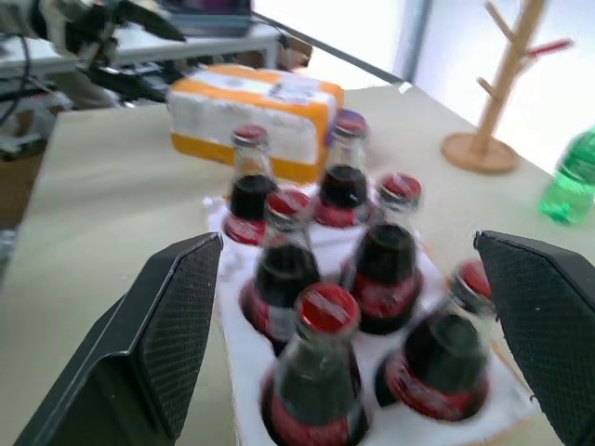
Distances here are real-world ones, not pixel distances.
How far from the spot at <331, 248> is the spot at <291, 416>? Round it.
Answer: Approximately 6 inches
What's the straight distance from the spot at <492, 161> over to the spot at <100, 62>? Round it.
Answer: Approximately 23 inches
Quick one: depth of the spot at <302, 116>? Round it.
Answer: Approximately 20 inches
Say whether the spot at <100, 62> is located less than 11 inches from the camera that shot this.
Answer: No
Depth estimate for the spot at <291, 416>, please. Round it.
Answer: Approximately 7 inches
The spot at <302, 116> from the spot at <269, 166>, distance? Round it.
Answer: Approximately 9 inches
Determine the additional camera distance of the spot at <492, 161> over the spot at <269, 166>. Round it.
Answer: Approximately 12 inches
